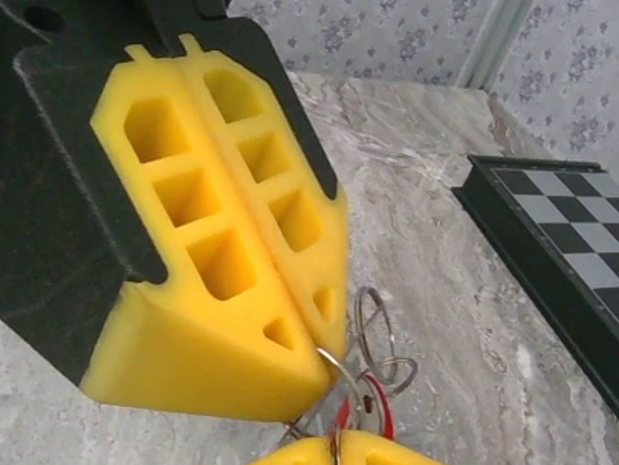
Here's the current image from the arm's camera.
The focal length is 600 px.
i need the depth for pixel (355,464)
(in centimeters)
8.0 centimeters
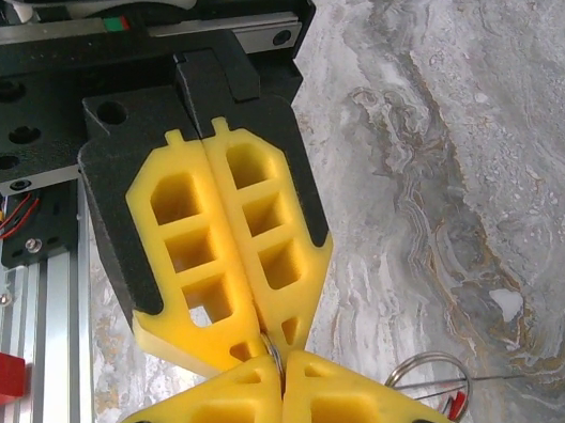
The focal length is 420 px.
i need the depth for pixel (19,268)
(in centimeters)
37.0 centimeters
